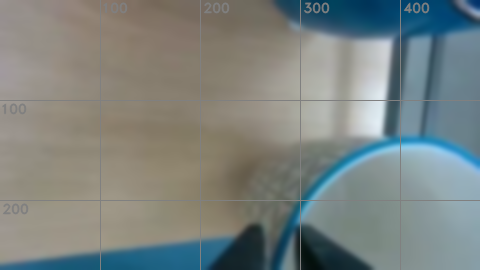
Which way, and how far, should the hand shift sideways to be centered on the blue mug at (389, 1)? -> right by 37 mm
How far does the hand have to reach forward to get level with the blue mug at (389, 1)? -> approx. 48 mm
